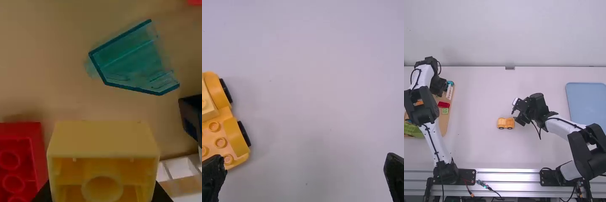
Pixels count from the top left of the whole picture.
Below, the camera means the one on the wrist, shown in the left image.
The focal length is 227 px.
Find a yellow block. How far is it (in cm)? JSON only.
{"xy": [102, 140], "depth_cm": 7.1}
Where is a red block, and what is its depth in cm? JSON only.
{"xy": [13, 168], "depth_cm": 12.8}
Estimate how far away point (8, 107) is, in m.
0.142
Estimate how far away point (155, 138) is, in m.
0.144
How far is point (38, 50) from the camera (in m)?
0.129
